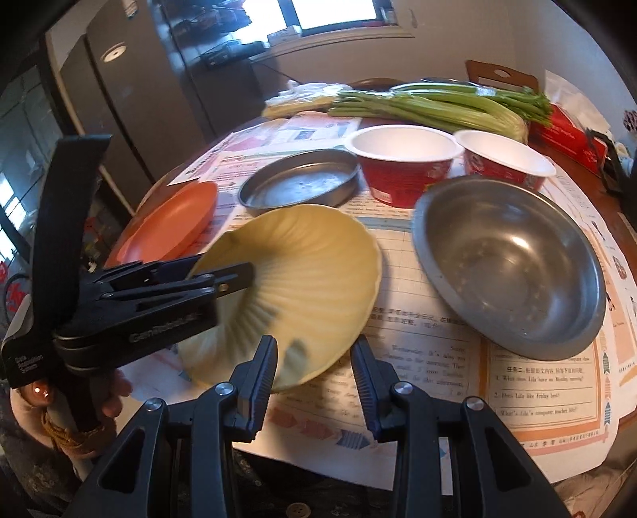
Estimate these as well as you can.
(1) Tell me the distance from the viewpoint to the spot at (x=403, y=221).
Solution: roughly 7.5 inches
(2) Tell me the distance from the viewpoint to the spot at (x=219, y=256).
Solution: roughly 6.8 inches
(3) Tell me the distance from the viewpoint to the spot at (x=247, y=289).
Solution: roughly 6.9 inches
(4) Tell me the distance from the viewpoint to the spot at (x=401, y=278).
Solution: roughly 6.2 inches
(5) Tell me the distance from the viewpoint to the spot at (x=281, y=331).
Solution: roughly 5.7 inches
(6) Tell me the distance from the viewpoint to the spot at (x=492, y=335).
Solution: roughly 3.2 inches
